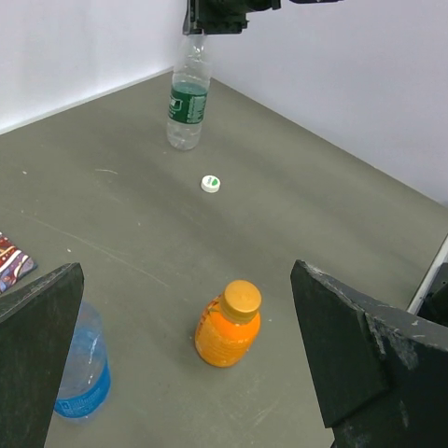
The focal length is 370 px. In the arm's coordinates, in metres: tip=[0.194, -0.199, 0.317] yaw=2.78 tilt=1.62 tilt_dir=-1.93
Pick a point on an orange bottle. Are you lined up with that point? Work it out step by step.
Orange bottle: pixel (229, 326)
Spot straight below the gripper: (151, 446)
Offset right in the image: about 0.069 m
Offset up in the image: about 0.092 m
Image right, in the arm's axes = (cos(yaw), sin(yaw)) = (cos(2.78), sin(2.78)) = (-0.935, 0.354)
Image up, in the arm's axes = (-sin(yaw), cos(yaw)) = (-0.354, -0.935)
Move = offset right * image right + offset up * image up = 0.069 * (-0.935, 0.354) + 0.092 * (-0.354, -0.935) = (-0.097, -0.062) m
New position = tip + move = (0.194, -0.199) + (-0.097, -0.062) = (0.097, -0.261) m
Length of the move = sqrt((-0.097)^2 + (-0.062)^2) = 0.115 m
Lined up (within 0.02 m)? 0.115 >= 0.02, so no
